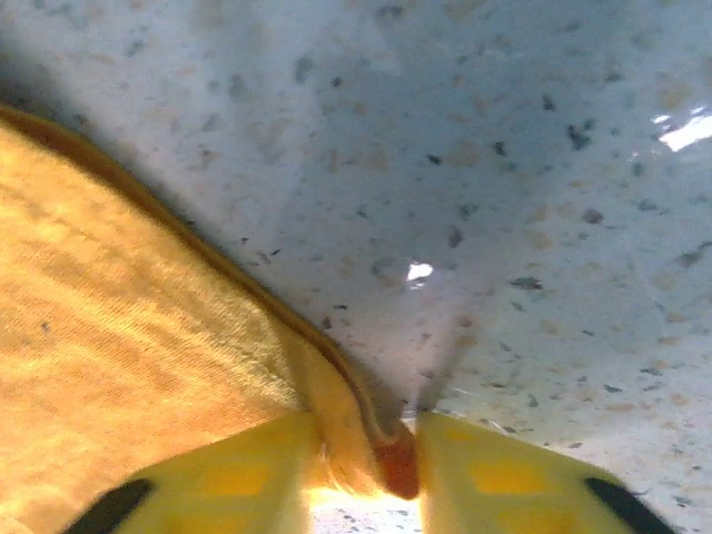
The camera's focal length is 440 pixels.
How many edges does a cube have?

A cube has twelve edges.

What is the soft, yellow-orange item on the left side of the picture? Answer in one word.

Cloth

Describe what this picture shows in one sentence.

A gripper with two yellowish fingers is at the edge of a yellow-orange cloth lying on a shiny, speckled pale surface.

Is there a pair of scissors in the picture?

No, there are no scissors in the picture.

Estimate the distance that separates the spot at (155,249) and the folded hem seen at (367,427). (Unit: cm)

5.1

